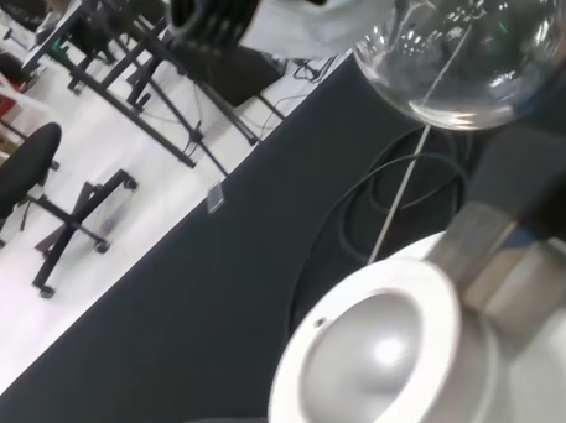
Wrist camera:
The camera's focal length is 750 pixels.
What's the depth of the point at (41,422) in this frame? I'd say 679 mm.
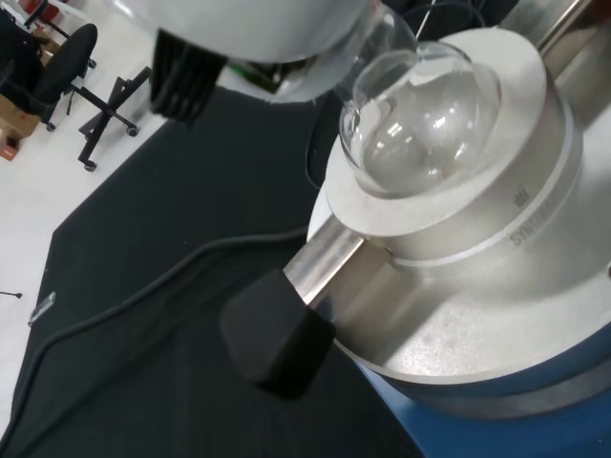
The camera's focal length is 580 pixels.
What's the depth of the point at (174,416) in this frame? I'd say 388 mm.
